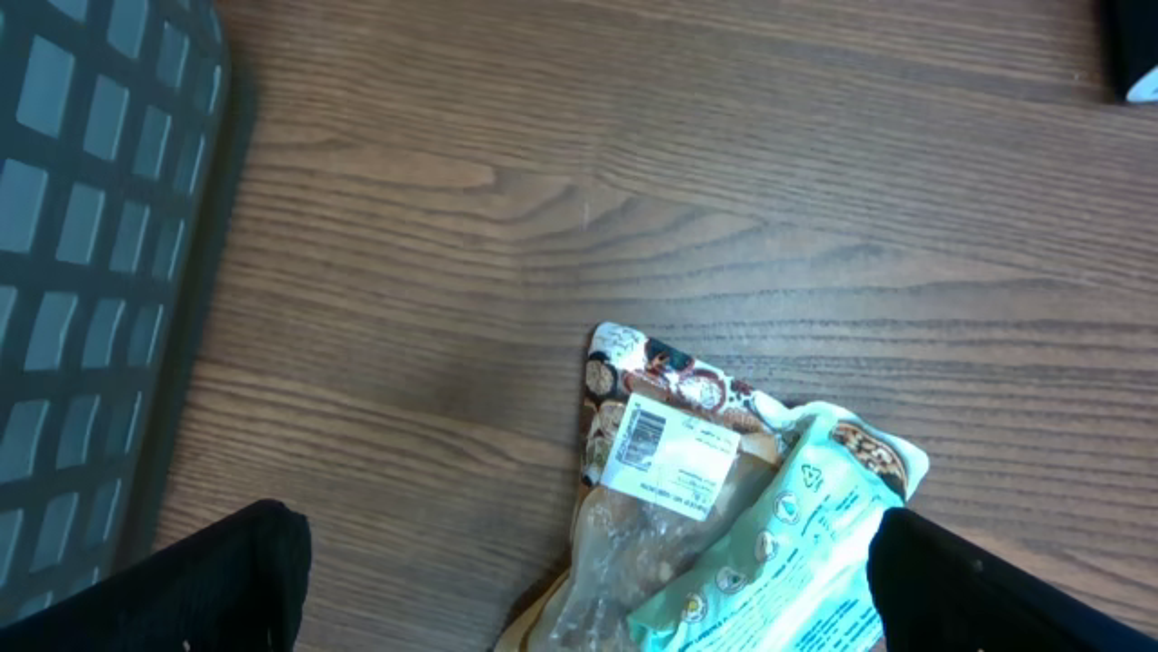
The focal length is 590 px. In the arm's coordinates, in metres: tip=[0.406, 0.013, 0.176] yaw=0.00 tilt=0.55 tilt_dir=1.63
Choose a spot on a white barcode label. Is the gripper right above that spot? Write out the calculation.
White barcode label: at (673, 451)
Going straight down, the gripper lands at: (593, 442)
Gap right in the image ≈ 0.033 m
Gap up in the image ≈ -0.003 m
Image right, in the arm's axes = (cos(yaw), sin(yaw)) = (cos(0.00), sin(0.00)) = (1.000, 0.000)
Image up, in the arm's axes = (-sin(yaw), cos(yaw)) = (0.000, 1.000)
Move = gap right * image right + gap up * image up = 0.033 * (1.000, 0.000) + (-0.003) * (0.000, 1.000) = (0.033, -0.003) m
Goal = tip + move = (0.406, 0.013) + (0.033, -0.003) = (0.439, 0.010) m
Distance to move = sqrt(0.033^2 + (-0.003)^2) = 0.033 m
Lined up (within 0.02 m)? 0.033 >= 0.02, so no
